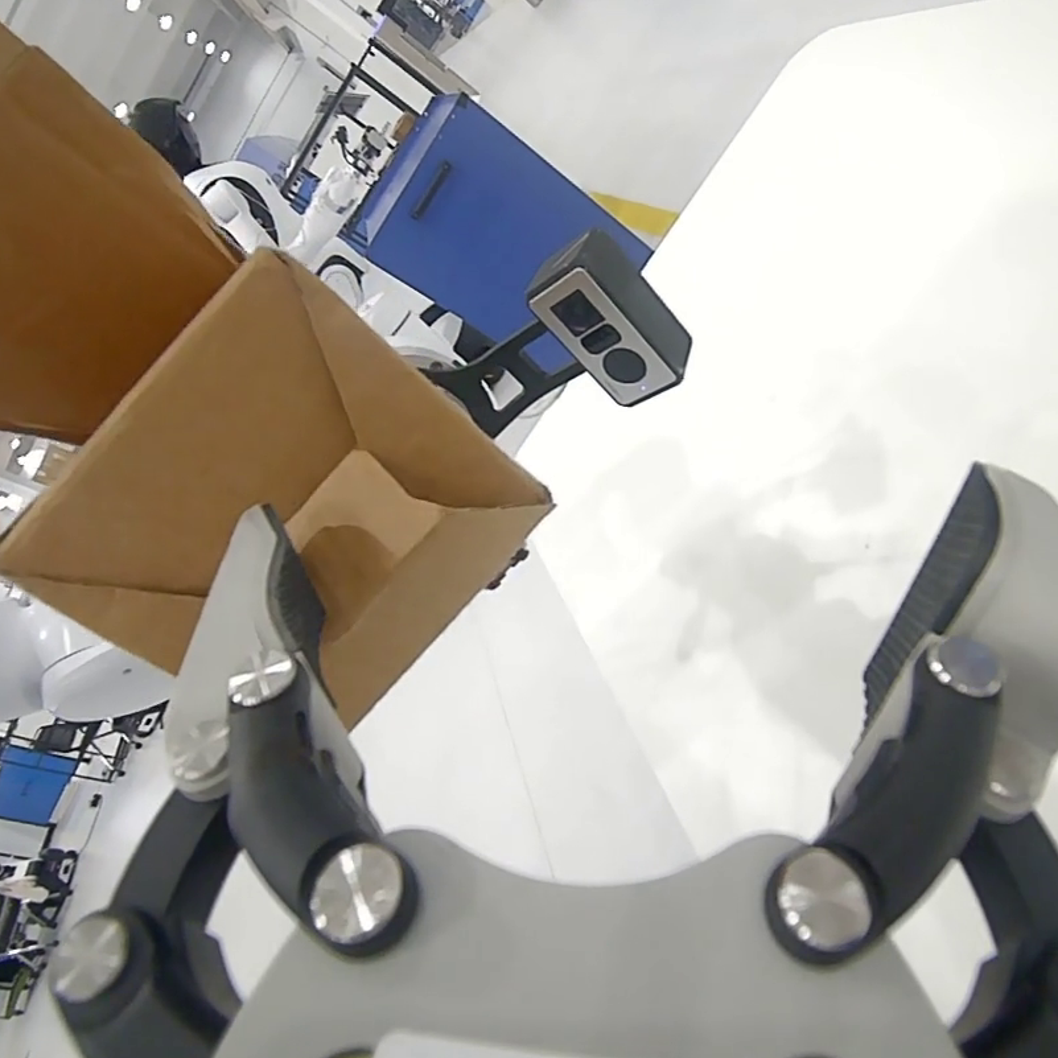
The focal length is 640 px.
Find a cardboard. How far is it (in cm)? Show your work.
Pixel: (279, 402)
Endpoints: (125, 397), (415, 658)
Size in pixels = √((415 - 125)² + (658 - 397)²) = 390 px
True size ≈ 8.4 cm
Distance = focal length · true size / size in pixels = 640 · 8.4 / 390 = 13.8 cm
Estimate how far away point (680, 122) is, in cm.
242.3
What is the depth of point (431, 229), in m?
1.446
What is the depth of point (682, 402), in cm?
55.0
